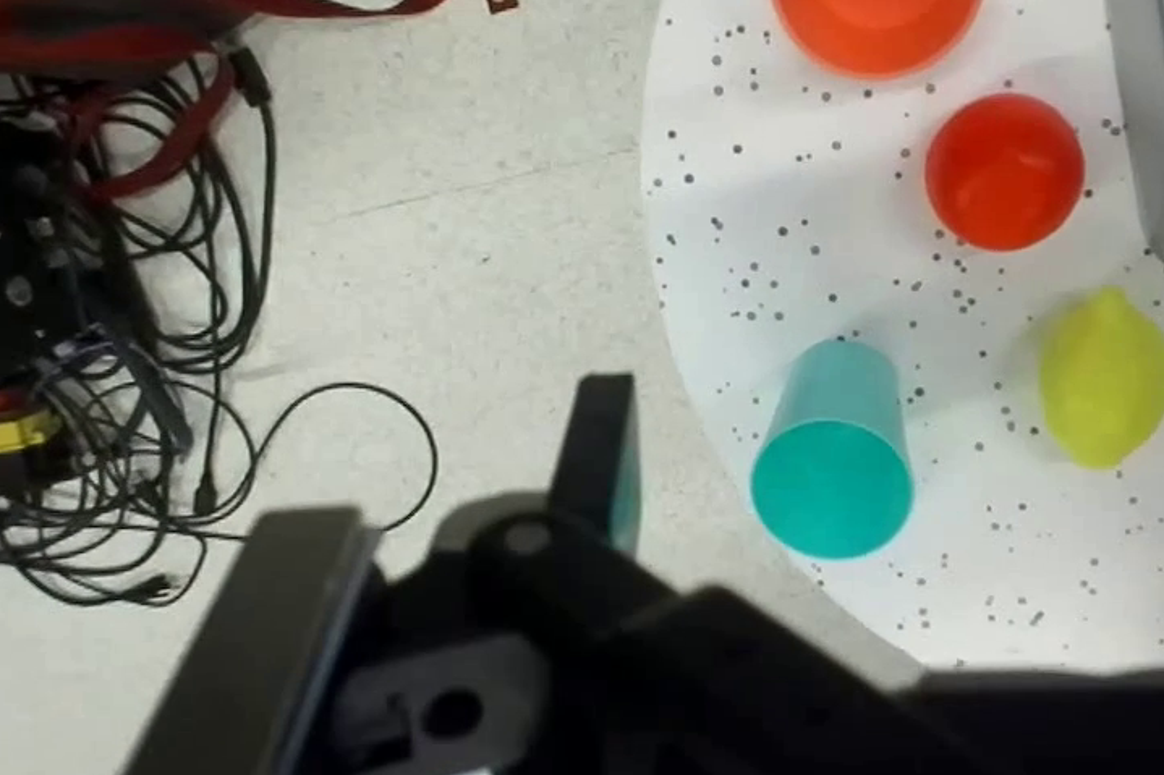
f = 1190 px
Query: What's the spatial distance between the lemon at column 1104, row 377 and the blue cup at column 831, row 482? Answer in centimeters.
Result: roughly 9.1 centimeters
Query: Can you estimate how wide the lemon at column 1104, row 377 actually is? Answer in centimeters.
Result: roughly 4.6 centimeters
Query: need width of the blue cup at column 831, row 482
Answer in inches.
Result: roughly 1.6 inches
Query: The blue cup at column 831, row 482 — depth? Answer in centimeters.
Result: roughly 34.1 centimeters
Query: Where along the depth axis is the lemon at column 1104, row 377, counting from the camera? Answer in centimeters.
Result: roughly 36.1 centimeters
